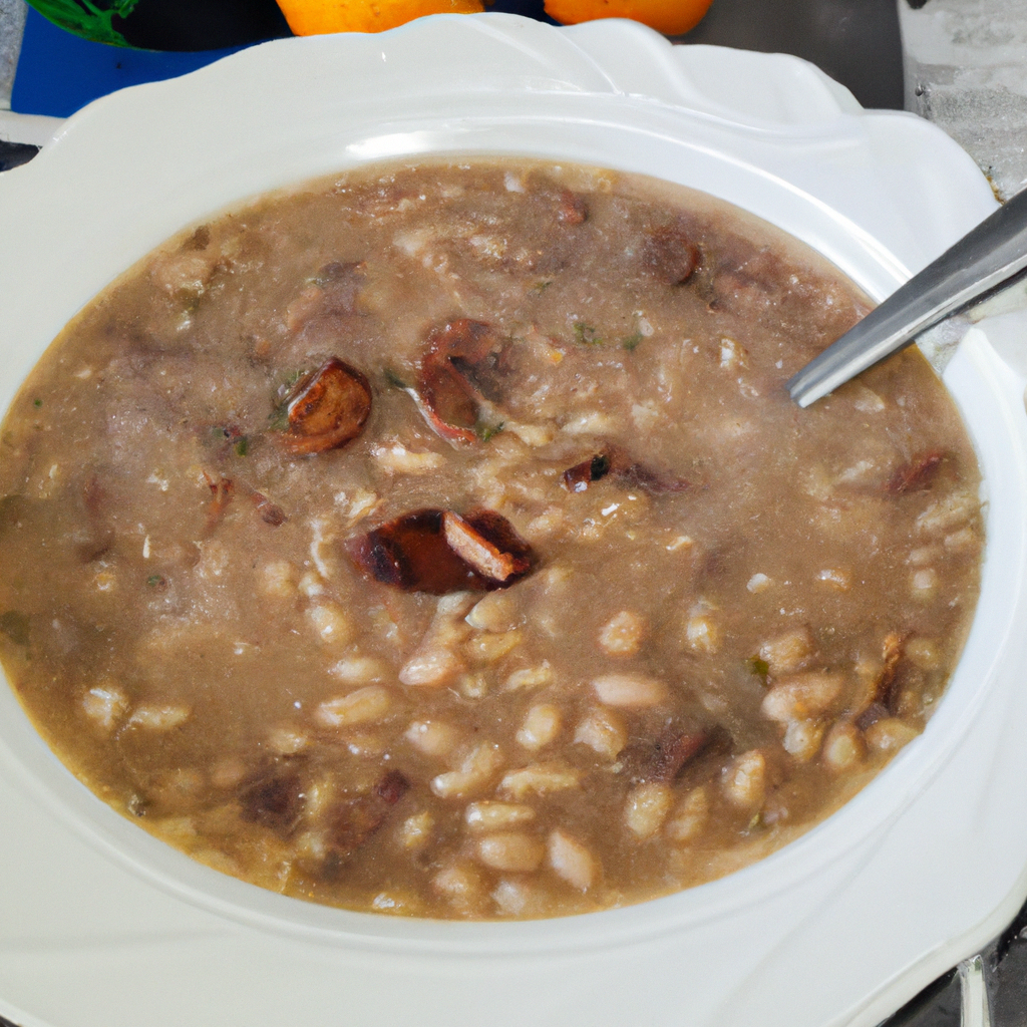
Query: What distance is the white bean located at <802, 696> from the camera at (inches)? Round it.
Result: 9
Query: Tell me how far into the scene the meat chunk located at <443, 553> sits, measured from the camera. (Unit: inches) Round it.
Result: 9
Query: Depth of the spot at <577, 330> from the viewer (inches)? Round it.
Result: 9
